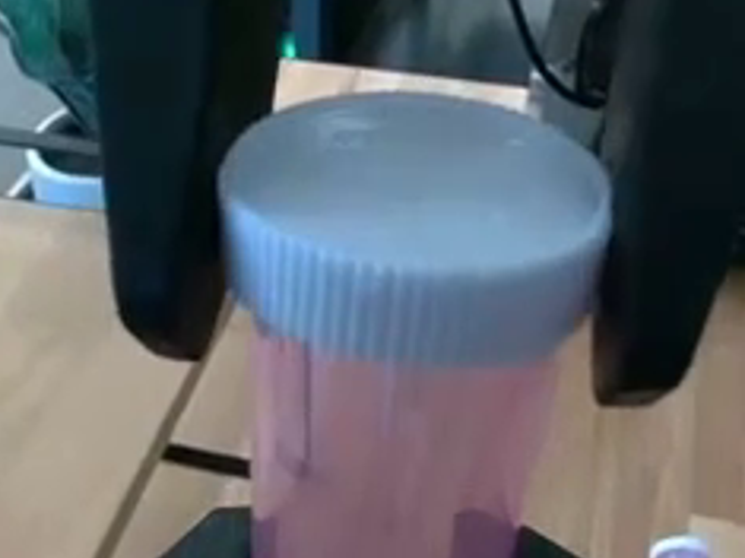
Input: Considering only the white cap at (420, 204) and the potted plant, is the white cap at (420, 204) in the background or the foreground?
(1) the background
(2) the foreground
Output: 2
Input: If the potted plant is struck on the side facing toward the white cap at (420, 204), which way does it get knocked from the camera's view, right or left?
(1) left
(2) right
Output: 1
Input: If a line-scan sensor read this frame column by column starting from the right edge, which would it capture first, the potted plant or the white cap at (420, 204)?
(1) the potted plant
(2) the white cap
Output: 2
